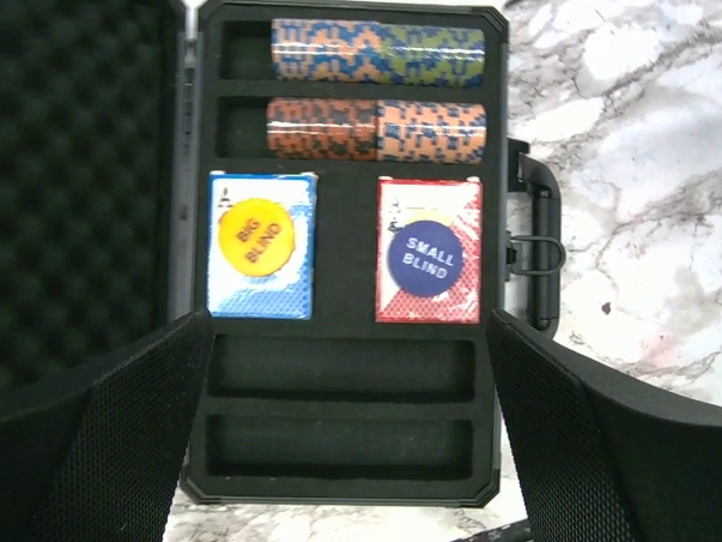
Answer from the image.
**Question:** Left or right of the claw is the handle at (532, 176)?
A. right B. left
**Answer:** A.

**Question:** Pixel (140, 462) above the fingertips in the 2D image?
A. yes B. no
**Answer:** B.

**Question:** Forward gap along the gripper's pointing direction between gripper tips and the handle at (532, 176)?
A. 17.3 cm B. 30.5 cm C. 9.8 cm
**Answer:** A.

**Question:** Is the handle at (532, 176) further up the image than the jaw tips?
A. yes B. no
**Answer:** A.

